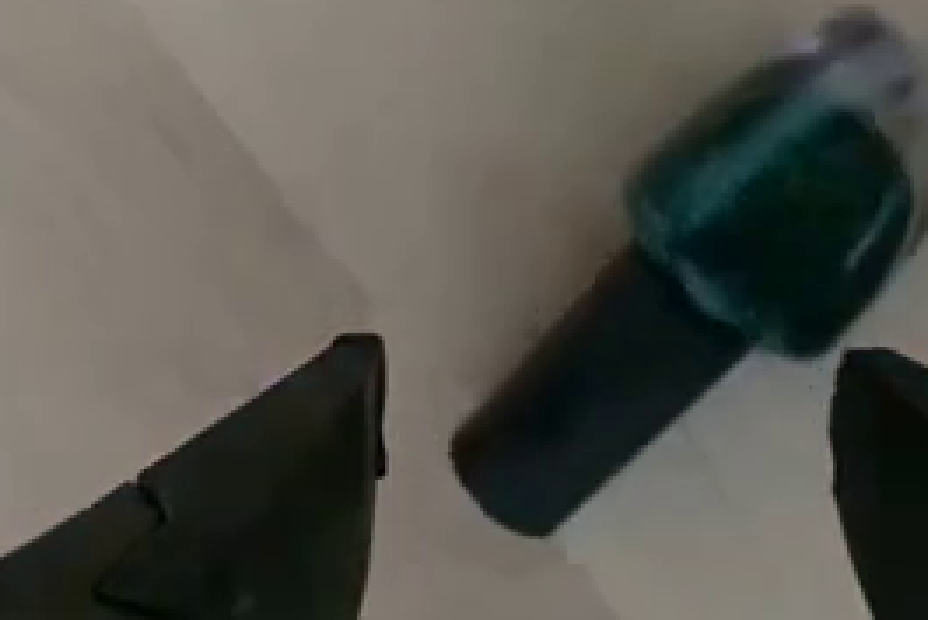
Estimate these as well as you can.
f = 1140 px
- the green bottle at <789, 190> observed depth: 0.106 m
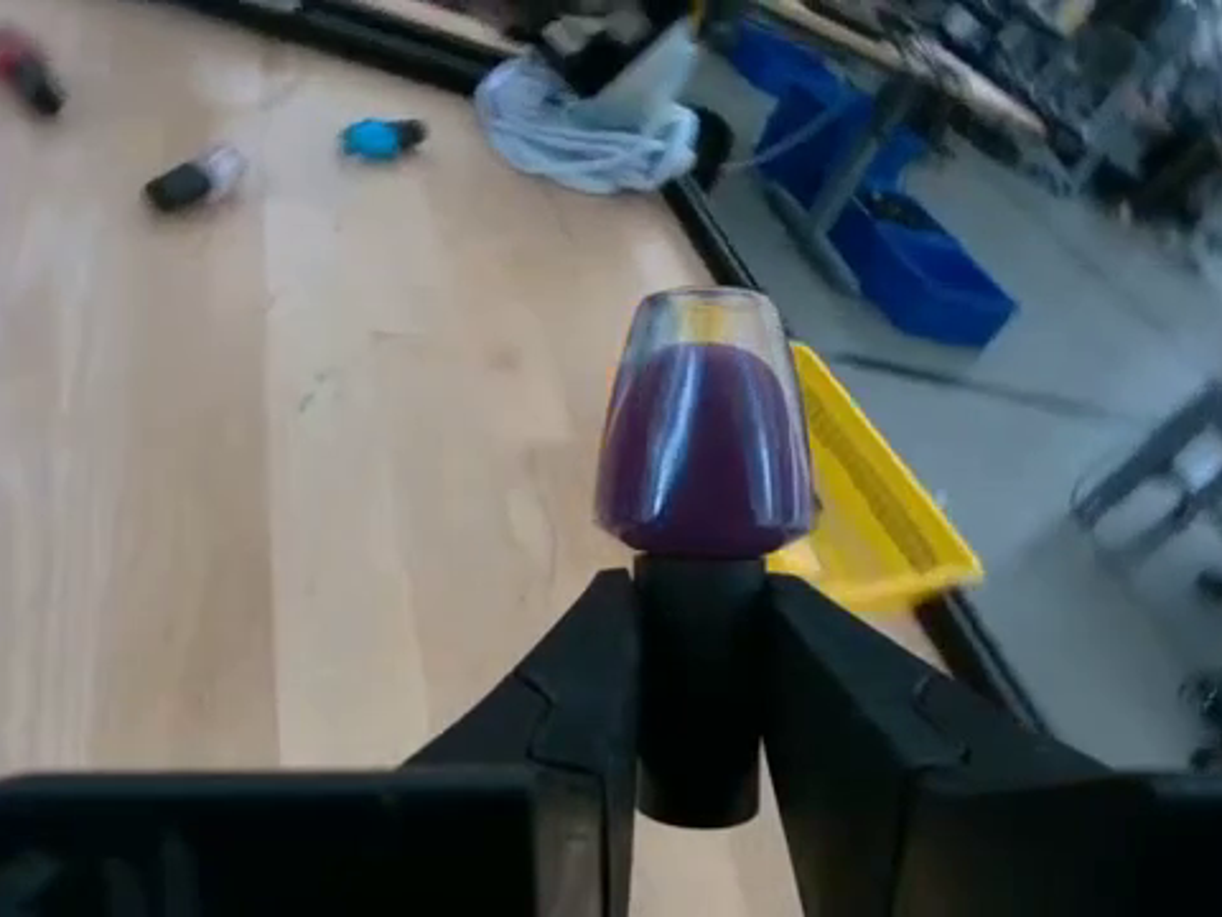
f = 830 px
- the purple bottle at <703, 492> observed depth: 0.090 m
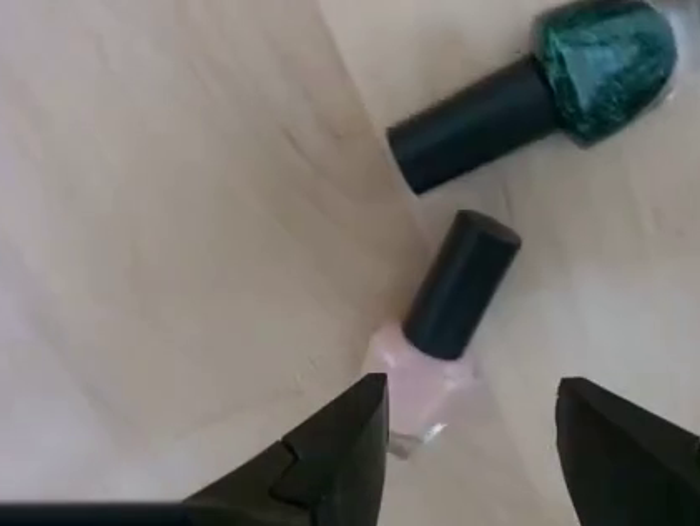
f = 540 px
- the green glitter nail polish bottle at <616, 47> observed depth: 0.098 m
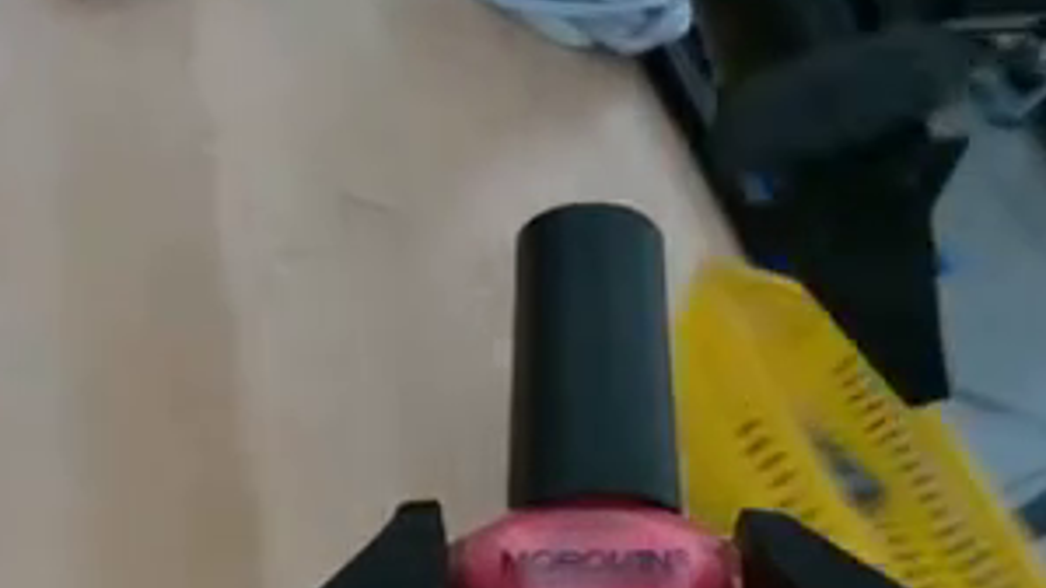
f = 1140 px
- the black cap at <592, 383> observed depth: 0.104 m
